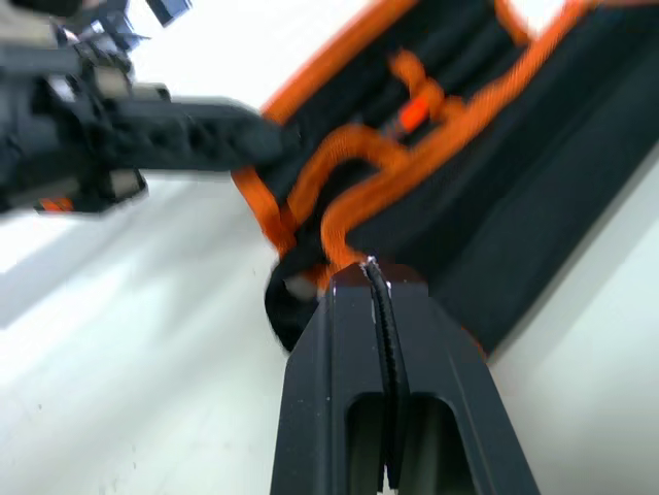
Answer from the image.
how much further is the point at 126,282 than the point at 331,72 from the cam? 4.1 centimetres
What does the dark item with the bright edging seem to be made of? Soft fabric
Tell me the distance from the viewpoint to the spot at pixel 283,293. 14.2 centimetres
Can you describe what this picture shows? A dark gripper points at a black fabric item with orange trim lying on a white surface, with another blurry dark mechanical part at the left.
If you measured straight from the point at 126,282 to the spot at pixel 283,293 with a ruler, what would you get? 10.7 centimetres
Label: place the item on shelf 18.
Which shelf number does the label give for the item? The label says shelf 18.
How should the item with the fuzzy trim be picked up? Grip a fold of it gently and lift slowly so the trim doesn't snag or pull.
